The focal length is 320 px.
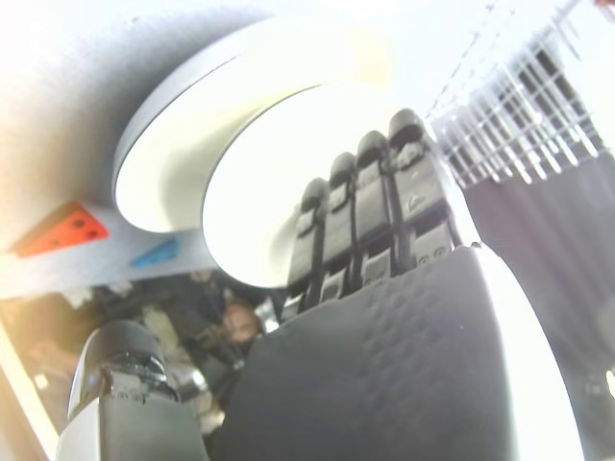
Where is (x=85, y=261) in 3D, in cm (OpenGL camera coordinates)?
(-20.1, -1.3, -25.9)

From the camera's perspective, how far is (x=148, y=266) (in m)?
0.352

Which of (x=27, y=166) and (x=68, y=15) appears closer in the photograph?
(x=68, y=15)

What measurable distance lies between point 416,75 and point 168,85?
0.250 metres

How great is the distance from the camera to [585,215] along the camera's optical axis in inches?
29.15

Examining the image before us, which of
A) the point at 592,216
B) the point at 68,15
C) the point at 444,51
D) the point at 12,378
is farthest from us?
the point at 592,216

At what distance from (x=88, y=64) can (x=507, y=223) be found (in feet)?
3.033

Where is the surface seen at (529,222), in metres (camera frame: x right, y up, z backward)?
(0.520, 0.060, -0.817)

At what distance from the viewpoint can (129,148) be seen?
4.90 inches

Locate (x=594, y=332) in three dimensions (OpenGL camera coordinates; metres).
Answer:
(0.669, -0.220, -0.785)

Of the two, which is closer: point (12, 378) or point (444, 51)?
point (444, 51)

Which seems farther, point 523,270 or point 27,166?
point 523,270

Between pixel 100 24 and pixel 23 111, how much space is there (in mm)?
47

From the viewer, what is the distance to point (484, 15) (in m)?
0.261

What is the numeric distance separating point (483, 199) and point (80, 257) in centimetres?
88.6

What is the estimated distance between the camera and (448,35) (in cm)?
25.8

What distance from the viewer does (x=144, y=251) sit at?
12.26 inches

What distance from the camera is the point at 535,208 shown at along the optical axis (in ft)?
2.636

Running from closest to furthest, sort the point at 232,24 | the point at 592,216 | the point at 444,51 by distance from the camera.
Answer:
the point at 232,24 < the point at 444,51 < the point at 592,216

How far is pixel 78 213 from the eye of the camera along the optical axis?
0.605ft

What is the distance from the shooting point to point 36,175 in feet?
0.487

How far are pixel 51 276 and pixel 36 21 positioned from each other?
220mm
